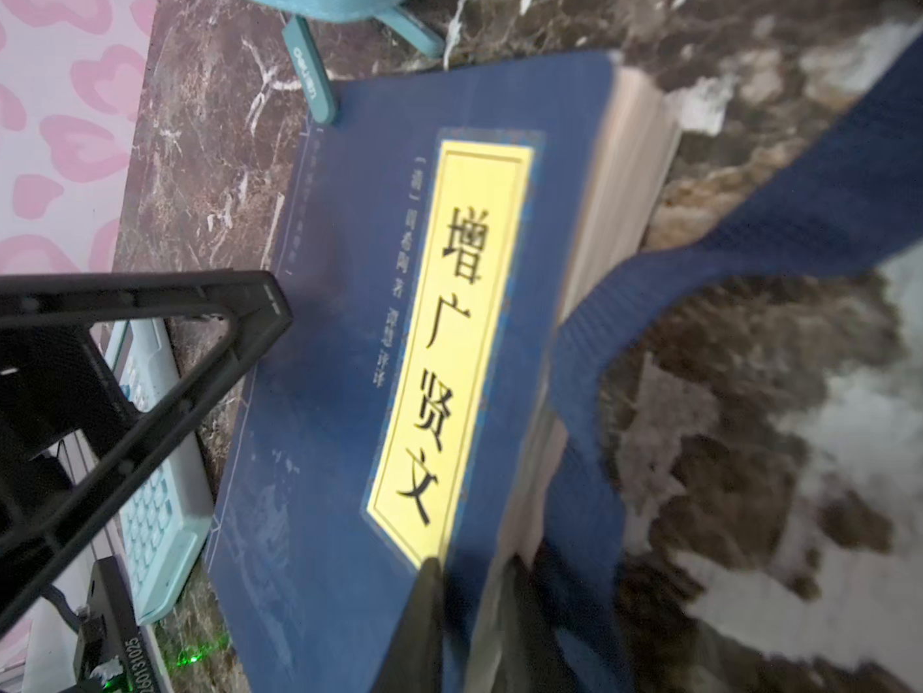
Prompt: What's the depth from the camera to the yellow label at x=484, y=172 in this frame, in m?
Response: The camera is 0.095 meters from the yellow label at x=484, y=172.

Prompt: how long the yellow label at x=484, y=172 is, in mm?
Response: It's 88 millimeters long.

